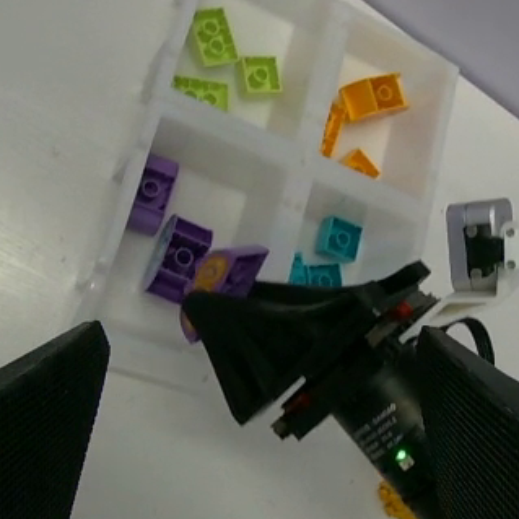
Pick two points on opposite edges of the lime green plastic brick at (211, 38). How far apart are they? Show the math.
Real span ≈ 4.6 cm
Opposite edges: (203, 10), (220, 64)
Span in pixels = √((220 - 203)² + (64 - 10)²) = 57 px
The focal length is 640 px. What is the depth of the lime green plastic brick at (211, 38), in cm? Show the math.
Depth = focal length · real span / span in pixels = 640 · 4.6 / 57 = 51.6 cm
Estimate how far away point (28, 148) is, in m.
0.471
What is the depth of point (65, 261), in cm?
47.3
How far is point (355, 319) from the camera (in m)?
0.297
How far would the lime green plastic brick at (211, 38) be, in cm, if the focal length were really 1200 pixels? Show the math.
Depth = focal length · real span / span in pixels = 1200 · 4.6 / 57 = 96.8 cm
